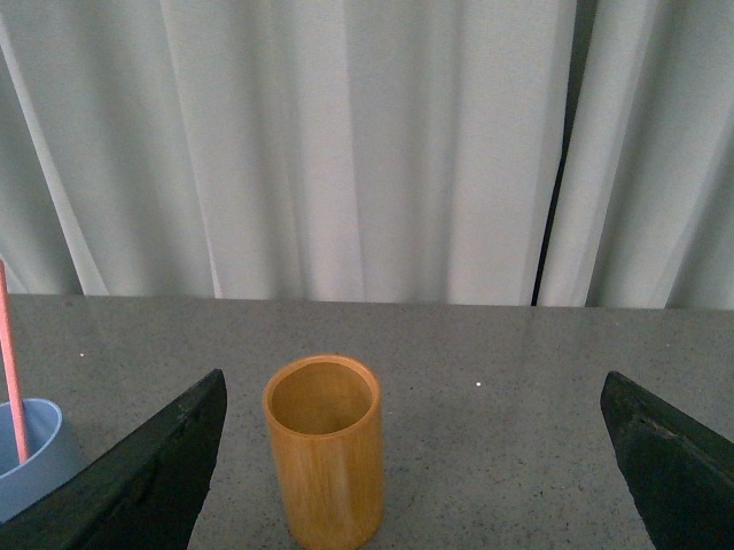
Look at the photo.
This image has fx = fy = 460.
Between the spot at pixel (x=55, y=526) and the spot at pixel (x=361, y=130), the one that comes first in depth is the spot at pixel (x=55, y=526).
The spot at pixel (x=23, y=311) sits 0.650 metres from the camera.
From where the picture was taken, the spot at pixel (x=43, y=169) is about 0.567 metres away.
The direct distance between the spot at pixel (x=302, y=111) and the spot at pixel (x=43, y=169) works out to 0.339 metres.
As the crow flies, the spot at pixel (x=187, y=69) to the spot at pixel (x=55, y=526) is 0.538 metres.
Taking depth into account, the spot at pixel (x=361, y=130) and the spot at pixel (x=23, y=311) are 0.549 metres apart.
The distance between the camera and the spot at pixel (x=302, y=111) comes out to 0.526 metres.
